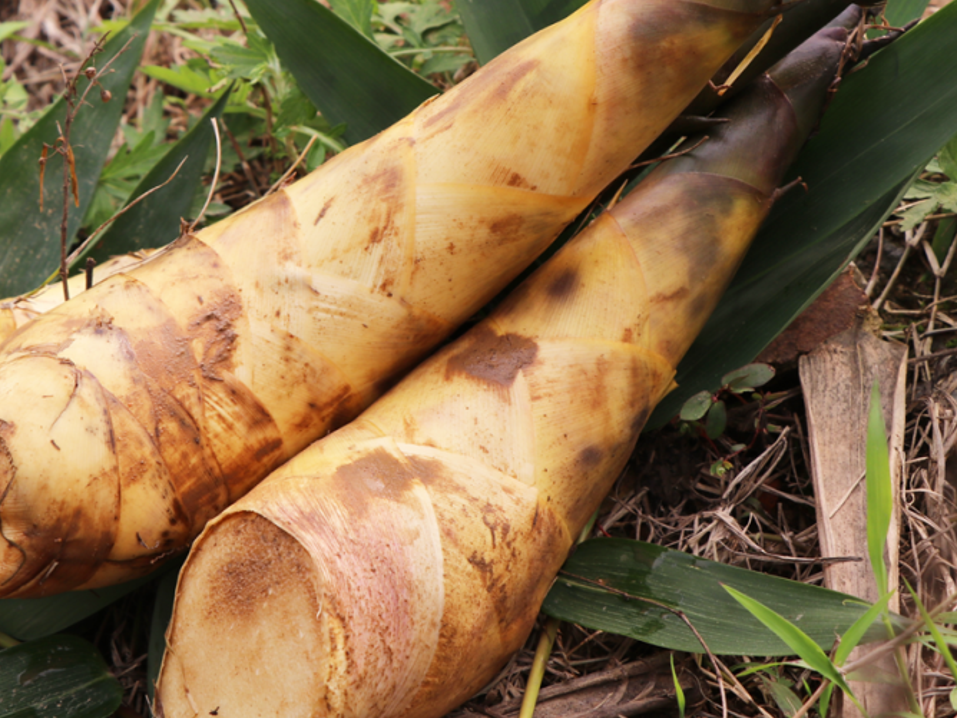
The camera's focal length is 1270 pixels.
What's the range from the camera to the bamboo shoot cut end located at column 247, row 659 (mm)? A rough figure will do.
330 mm.
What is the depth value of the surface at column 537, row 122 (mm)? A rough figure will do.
360 mm.
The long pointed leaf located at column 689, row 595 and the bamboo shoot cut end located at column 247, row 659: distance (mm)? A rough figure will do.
133 mm.
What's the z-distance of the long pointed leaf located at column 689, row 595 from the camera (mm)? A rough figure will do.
372 mm.
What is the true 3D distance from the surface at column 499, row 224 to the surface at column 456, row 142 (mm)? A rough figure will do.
27 mm.
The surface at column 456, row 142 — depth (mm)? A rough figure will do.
363 mm.
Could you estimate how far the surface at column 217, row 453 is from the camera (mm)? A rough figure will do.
364 mm.
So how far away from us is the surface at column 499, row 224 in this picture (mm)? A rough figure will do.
366 mm.
